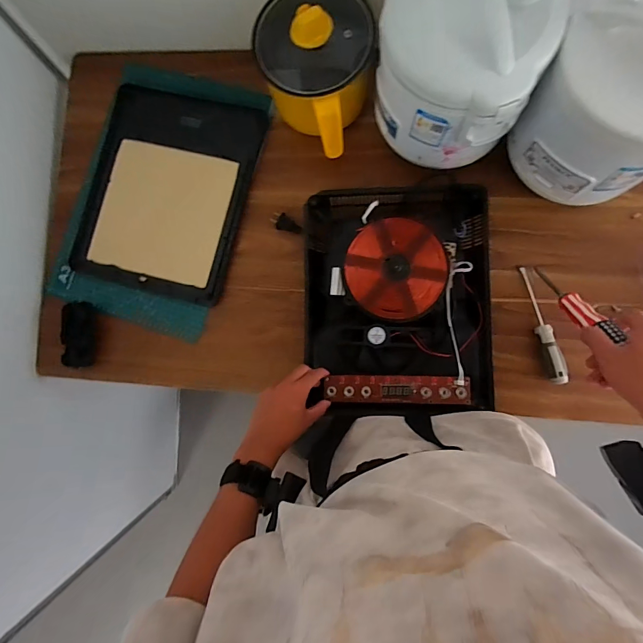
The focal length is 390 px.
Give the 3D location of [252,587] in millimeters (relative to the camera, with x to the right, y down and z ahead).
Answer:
(-57, 222, 324)

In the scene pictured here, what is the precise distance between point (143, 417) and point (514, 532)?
1.245m

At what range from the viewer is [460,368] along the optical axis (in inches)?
21.87

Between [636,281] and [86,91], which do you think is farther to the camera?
[86,91]

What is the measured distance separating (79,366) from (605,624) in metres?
0.713

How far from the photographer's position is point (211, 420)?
1.484 meters

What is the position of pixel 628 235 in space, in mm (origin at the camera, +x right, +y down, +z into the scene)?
(475, -133, 601)

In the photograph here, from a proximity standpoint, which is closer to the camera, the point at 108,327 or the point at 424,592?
the point at 424,592

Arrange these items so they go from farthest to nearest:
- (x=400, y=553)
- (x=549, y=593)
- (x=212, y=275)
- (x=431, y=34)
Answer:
(x=212, y=275) → (x=431, y=34) → (x=400, y=553) → (x=549, y=593)

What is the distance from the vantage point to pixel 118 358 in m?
0.662

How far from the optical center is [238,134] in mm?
670

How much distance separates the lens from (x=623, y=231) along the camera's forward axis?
1.975 ft

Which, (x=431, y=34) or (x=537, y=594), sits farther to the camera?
(x=431, y=34)

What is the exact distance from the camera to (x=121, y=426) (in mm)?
1198

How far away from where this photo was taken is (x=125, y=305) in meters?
0.660

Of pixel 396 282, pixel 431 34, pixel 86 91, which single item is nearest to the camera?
pixel 431 34

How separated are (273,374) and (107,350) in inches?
11.19

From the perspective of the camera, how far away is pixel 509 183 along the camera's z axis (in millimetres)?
605

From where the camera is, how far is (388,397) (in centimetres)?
56.5

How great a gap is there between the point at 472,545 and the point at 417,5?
1.773 ft

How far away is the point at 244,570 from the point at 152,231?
541 millimetres

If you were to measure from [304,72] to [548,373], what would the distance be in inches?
23.67

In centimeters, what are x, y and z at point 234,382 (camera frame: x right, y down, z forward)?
(-15.0, 10.6, 67.2)
